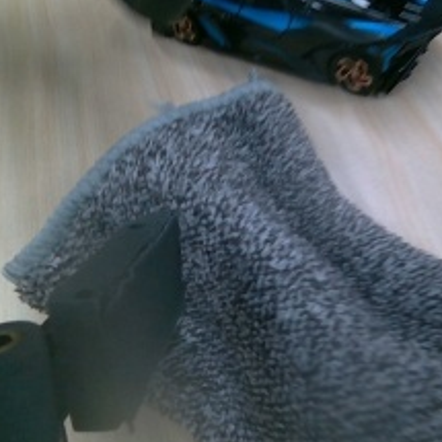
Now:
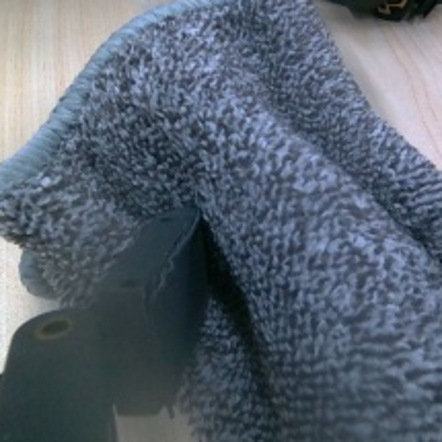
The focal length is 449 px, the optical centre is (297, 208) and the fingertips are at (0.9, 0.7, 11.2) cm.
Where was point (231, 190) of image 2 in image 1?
[223, 263]
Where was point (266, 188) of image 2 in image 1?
[250, 264]
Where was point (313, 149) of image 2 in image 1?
[287, 232]
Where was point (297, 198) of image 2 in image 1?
[272, 274]
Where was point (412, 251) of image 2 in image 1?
[358, 312]
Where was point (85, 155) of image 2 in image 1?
[97, 222]
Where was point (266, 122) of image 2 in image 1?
[253, 210]
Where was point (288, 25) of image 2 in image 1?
[272, 125]
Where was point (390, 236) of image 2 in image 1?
[341, 301]
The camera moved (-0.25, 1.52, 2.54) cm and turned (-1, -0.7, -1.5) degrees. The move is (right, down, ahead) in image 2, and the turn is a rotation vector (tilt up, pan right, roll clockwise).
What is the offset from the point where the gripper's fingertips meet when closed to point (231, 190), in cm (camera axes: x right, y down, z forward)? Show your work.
Match in image 1: (223, 263)
Lens distortion: small
Without the rotation = (223, 263) rotated by (1, 0.7, 1.5) degrees = (227, 253)
Shift in y = 253 − 190 = 63 px
Pixels from centre = 253 − 208 = 45 px
Depth = (focal length × move down − pixels from centre × move ahead) ÷ shift = (449 × 1.52 − 45 × 2.54) ÷ 63 = (682.48 − 114.3) ÷ 63 = 568.18 ÷ 63 = 9.0 cm
Right of the camera = (x − centre x) × depth ÷ focal length = (231 − 297) × 9.0 ÷ 449 = -1.3 cm
Down from the camera = (y − centre y) × depth ÷ focal length = (190 − 208) × 9.0 ÷ 449 = -0.4 cm
From the fingertips = (right, down, depth) − fingertips = (-1.3, -0.4, 9.0) − (0.9, 0.7, 11.2) = (-2.2, -1.1, -2.2) cm
Between the fingers? maybe
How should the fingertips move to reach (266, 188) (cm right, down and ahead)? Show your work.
Match in image 1: (250, 264)
Lens distortion: small
Without the rotation = (250, 264) rotated by (1, 0.7, 1.5) degrees = (254, 255)
Shift in y = 255 − 188 = 67 px
Pixels from centre = 255 − 208 = 47 px
Depth = (focal length × move down − pixels from centre × move ahead) ÷ shift = (449 × 1.52 − 47 × 2.54) ÷ 67 = (682.48 − 119.38) ÷ 67 = 563.1 ÷ 67 = 8.4 cm
Right of the camera = (x − centre x) × depth ÷ focal length = (266 − 297) × 8.4 ÷ 449 = -0.6 cm
Down from the camera = (y − centre y) × depth ÷ focal length = (188 − 208) × 8.4 ÷ 449 = -0.4 cm
From the fingertips = (right, down, depth) − fingertips = (-0.6, -0.4, 8.4) − (0.9, 0.7, 11.2) = (-1.5, -1.1, -2.8) cm
Between the fingers? no
